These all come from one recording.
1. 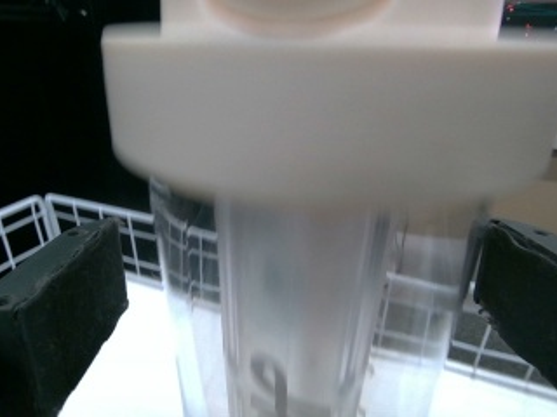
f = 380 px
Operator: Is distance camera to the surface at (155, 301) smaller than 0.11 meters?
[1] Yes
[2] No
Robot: 2
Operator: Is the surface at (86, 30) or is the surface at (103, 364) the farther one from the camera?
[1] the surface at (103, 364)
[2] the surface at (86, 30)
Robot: 2
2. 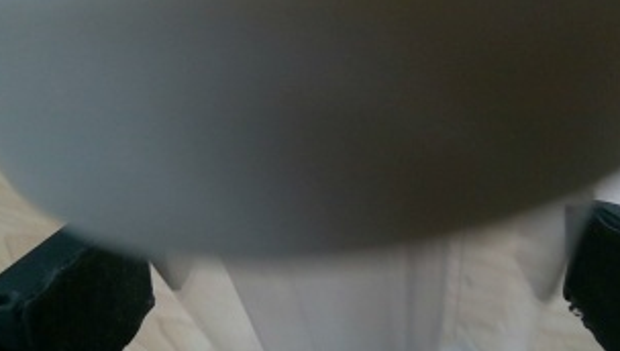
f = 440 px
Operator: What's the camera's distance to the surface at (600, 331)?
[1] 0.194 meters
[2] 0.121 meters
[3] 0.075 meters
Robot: 3
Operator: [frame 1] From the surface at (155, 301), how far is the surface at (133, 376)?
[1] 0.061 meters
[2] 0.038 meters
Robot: 1
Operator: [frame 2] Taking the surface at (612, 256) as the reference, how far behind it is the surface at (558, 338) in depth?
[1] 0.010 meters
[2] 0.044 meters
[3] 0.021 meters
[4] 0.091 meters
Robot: 4
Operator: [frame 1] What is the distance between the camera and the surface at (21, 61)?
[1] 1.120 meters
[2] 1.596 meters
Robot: 1
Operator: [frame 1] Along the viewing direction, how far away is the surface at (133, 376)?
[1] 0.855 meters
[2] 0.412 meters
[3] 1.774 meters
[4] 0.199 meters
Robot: 4
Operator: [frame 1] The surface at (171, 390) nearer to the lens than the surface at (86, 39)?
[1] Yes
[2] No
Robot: 1
